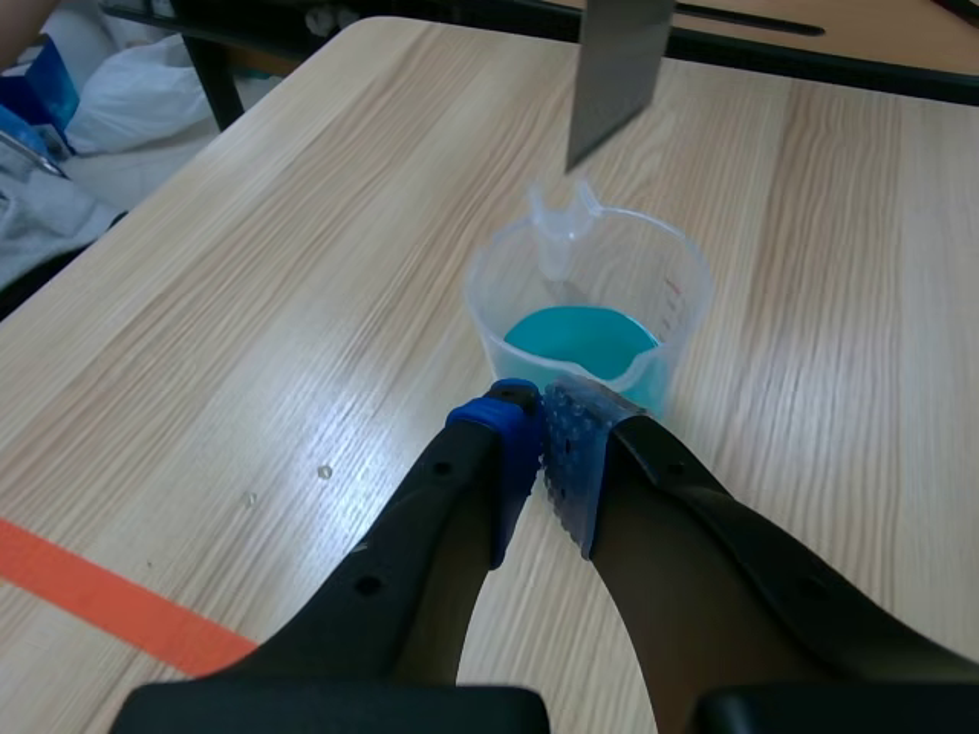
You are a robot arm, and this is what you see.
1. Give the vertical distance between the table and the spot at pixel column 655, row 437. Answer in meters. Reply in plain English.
It's 0.169m up.
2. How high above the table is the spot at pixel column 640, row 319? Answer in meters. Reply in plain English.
Its height is 0.040m.
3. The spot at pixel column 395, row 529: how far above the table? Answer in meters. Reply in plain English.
It's 0.182m up.
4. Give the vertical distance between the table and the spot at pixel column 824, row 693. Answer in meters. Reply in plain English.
It's 0.203m up.
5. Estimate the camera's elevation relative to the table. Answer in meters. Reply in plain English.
It's 0.252m up.
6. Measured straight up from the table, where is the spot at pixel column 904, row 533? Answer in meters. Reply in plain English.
Its height is 0.000m.
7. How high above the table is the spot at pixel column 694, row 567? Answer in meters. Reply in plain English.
Its height is 0.176m.
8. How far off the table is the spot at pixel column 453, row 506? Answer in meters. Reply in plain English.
It's 0.179m up.
